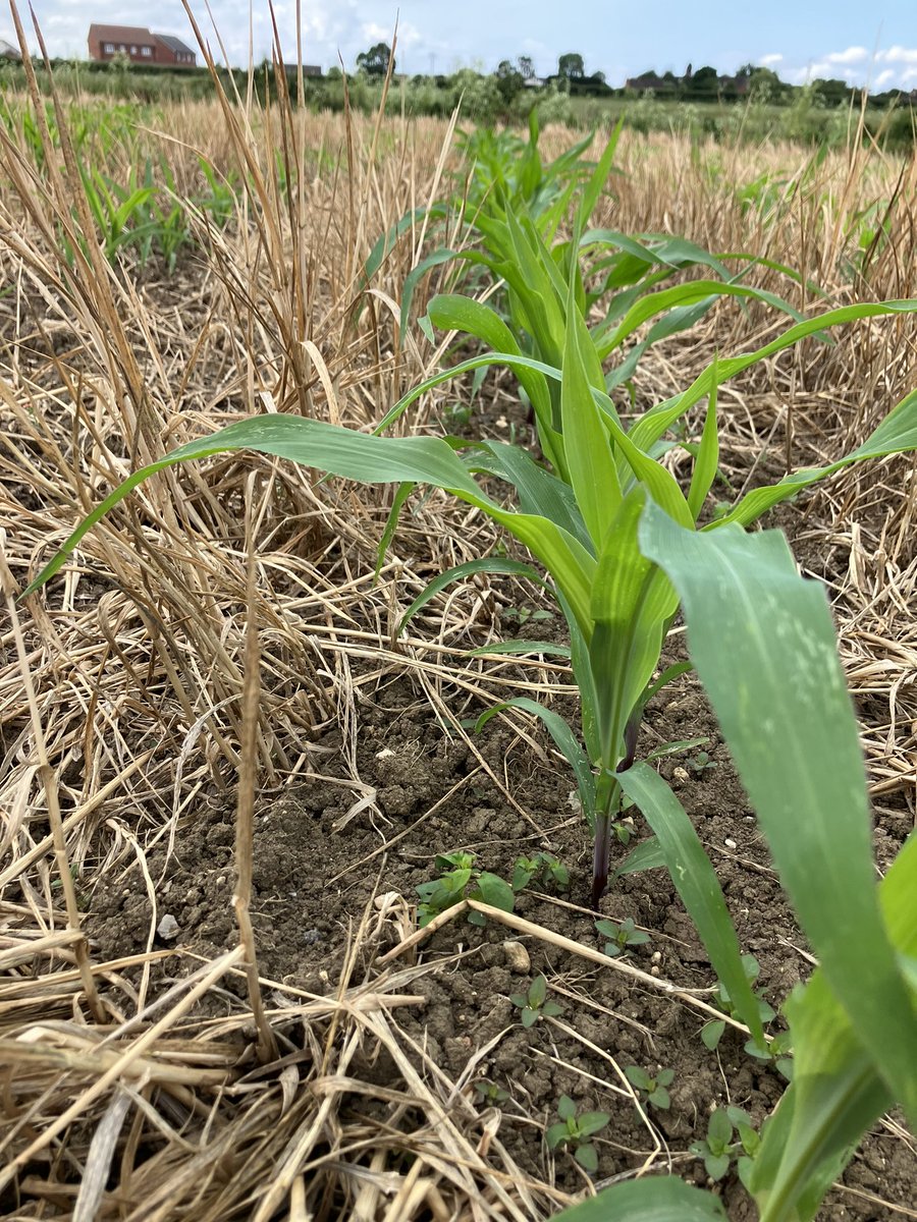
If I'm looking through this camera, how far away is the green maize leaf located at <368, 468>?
45.1cm.

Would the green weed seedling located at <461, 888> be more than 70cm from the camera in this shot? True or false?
False.

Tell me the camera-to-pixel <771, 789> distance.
27.4cm.

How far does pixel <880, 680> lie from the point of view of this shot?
77.1cm.

